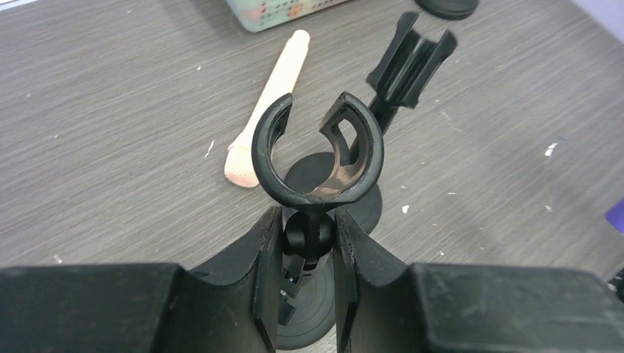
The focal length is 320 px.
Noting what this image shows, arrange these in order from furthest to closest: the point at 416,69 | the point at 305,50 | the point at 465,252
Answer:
the point at 305,50 > the point at 465,252 > the point at 416,69

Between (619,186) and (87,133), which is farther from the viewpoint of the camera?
(619,186)

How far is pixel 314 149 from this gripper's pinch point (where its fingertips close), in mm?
246

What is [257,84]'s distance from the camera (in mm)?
419

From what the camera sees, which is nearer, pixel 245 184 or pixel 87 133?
pixel 245 184

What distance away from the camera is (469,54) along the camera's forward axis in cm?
48.1

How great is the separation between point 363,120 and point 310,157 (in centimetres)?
26.0

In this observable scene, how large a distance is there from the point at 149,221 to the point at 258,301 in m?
0.305

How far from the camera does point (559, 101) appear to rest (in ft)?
1.512

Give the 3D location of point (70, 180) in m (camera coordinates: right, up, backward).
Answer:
(-0.265, -0.002, -0.345)

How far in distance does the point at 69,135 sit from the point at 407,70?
381 mm

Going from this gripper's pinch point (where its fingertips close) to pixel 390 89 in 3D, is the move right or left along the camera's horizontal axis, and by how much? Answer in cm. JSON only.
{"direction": "right", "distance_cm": 5.3}

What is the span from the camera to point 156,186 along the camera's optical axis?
0.352 m

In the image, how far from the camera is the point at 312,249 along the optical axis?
0.117 metres

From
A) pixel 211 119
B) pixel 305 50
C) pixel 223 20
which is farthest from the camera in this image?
pixel 223 20

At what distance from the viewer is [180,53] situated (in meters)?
0.428

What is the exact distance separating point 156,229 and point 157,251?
0.077 feet

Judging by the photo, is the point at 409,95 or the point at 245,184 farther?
the point at 245,184

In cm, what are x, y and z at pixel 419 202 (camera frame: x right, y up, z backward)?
(12.8, -2.9, -37.6)

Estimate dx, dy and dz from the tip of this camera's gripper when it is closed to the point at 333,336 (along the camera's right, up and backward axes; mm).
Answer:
(24, -137, -161)

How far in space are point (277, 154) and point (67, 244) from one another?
23.7 centimetres

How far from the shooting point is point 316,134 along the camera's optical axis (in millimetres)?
398

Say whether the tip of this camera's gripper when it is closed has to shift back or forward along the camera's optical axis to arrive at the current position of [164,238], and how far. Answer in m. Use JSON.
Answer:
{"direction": "forward", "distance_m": 0.182}

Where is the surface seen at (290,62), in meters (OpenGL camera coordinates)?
(-0.027, 0.148, -0.403)

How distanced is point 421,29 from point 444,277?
0.541 meters

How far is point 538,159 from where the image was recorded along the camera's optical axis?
0.417 m

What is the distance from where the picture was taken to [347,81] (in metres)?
0.436
